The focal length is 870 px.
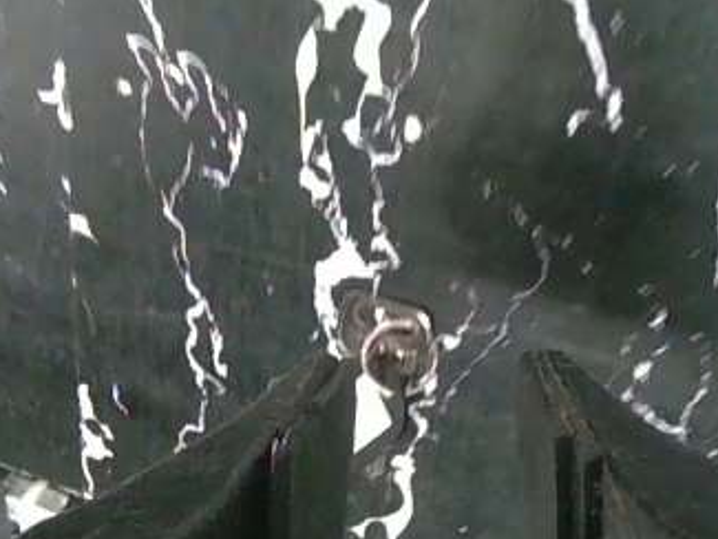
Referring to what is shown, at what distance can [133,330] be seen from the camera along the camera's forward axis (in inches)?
9.57

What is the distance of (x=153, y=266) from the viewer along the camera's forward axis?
0.756 feet

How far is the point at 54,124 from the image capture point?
22.4 cm

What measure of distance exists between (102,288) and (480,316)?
4.15 inches

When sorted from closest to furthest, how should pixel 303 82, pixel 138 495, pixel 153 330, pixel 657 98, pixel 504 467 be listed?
1. pixel 138 495
2. pixel 657 98
3. pixel 303 82
4. pixel 504 467
5. pixel 153 330

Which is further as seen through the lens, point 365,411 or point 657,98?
point 365,411

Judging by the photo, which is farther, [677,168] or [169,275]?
[169,275]

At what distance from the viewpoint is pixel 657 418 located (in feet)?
0.626

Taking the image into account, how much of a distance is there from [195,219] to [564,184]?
3.64 inches

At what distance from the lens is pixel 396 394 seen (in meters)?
0.214

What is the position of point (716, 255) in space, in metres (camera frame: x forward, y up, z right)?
(0.170, 0.003, 0.073)

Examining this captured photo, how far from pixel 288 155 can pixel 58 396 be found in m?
0.117

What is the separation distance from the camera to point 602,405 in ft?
0.357

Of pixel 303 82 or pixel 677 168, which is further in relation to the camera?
pixel 303 82

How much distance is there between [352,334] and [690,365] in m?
0.080

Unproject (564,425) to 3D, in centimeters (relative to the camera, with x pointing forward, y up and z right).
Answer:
(10.7, -1.9, 2.6)

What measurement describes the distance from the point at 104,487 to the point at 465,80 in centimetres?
17.7

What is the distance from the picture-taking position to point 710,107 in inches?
6.22

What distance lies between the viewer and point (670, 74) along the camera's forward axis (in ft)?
0.520

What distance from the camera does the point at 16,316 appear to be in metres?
0.260

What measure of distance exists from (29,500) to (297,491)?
22.9 centimetres

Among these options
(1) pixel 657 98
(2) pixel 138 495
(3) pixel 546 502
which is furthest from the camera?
(1) pixel 657 98

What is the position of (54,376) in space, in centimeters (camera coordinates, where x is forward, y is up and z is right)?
(26.5, -3.1, -8.8)
